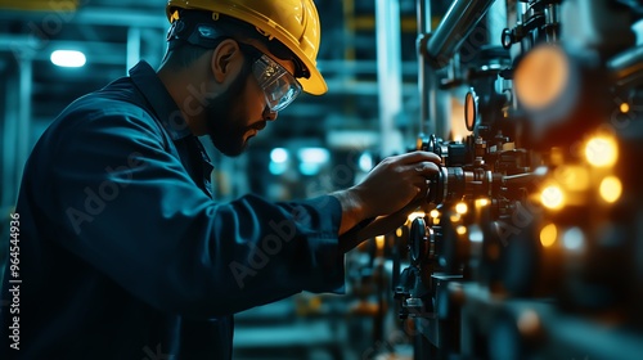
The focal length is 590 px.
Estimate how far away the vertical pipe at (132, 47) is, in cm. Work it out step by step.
Edges: (129, 27), (127, 72)
Actual size ≈ 29.4 cm
Size in the image = √((129 − 127)² + (72 − 27)²) = 45 px
Depth = focal length × actual size / size in the image = 590 × 29.4 / 45 = 385.5 cm
